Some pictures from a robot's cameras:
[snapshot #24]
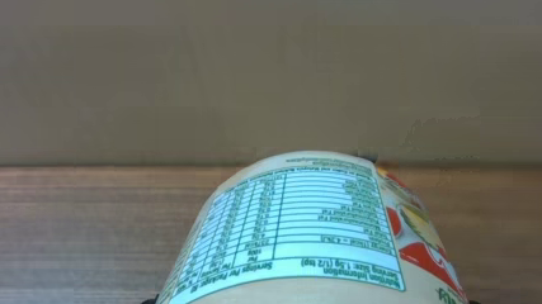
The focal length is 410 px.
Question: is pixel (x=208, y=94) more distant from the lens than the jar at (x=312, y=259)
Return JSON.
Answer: {"estimate": true}

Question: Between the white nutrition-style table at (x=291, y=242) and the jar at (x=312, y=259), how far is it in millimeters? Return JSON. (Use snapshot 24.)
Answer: {"estimate_mm": 6}

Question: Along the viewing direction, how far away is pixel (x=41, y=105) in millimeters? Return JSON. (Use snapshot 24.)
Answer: {"estimate_mm": 284}

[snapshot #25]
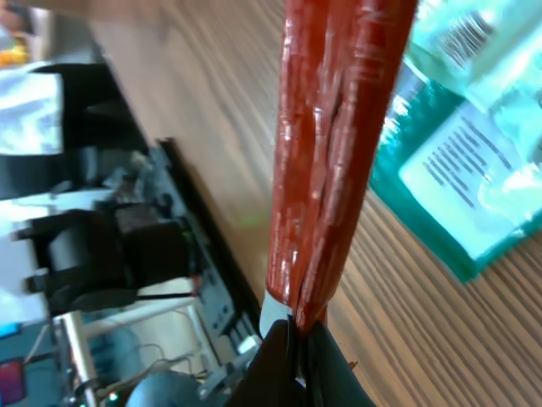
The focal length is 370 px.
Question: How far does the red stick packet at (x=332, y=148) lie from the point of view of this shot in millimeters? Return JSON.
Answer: {"estimate_mm": 66}

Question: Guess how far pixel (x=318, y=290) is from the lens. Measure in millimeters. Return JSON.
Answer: {"estimate_mm": 78}

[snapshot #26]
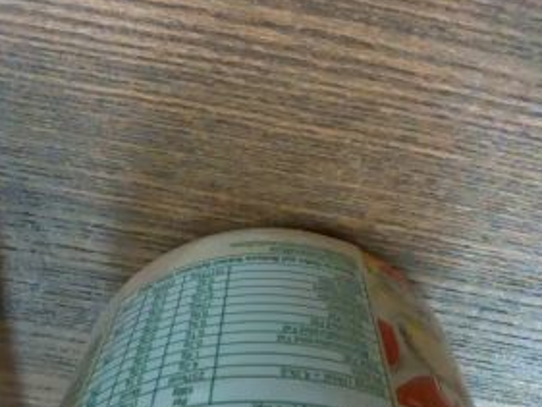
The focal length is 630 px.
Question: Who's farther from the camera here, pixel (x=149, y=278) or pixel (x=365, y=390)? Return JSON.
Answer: {"estimate": "pixel (x=149, y=278)"}

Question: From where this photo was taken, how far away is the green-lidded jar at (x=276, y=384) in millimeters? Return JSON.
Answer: {"estimate_mm": 67}

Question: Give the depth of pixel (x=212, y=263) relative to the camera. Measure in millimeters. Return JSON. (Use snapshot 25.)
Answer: {"estimate_mm": 376}

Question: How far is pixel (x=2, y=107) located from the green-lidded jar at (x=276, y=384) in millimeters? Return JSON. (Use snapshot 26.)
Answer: {"estimate_mm": 65}

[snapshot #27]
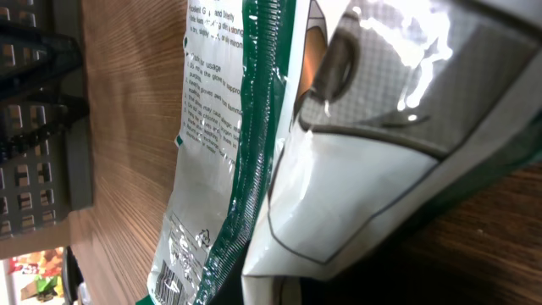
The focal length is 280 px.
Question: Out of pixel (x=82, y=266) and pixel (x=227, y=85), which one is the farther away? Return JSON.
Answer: {"estimate": "pixel (x=82, y=266)"}

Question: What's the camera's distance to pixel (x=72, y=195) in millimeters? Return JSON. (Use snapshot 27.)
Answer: {"estimate_mm": 378}

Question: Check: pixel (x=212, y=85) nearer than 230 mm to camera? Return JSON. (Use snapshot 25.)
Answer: {"estimate": false}

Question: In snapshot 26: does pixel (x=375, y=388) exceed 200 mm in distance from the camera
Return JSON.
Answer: {"estimate": false}

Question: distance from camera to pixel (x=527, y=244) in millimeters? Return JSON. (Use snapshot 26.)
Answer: {"estimate_mm": 109}

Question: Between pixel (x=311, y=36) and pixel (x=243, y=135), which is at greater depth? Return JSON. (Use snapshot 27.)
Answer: {"estimate": "pixel (x=243, y=135)"}

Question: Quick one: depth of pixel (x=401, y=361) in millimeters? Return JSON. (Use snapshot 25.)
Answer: {"estimate_mm": 232}

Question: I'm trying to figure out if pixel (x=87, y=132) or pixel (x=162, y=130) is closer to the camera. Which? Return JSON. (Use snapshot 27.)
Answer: {"estimate": "pixel (x=162, y=130)"}

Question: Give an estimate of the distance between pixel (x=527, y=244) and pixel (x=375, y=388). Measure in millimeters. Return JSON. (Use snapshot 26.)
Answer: {"estimate_mm": 53}

